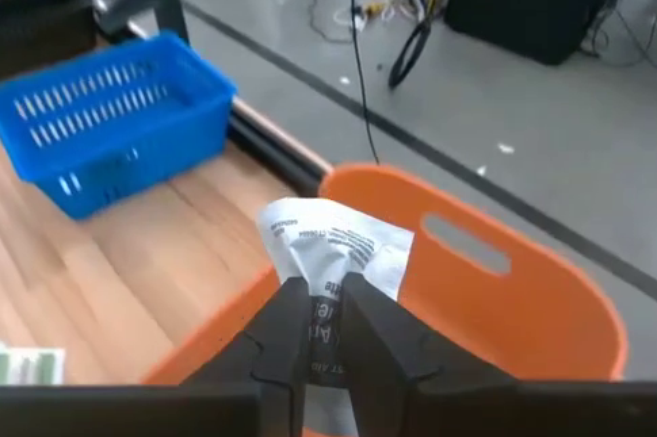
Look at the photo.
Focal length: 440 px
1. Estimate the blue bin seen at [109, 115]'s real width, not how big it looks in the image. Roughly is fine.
Roughly 15 cm
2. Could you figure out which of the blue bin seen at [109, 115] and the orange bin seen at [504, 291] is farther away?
The blue bin
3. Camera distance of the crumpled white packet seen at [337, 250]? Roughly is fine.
Roughly 11 cm
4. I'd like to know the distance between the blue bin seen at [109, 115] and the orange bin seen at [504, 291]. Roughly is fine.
Roughly 32 cm
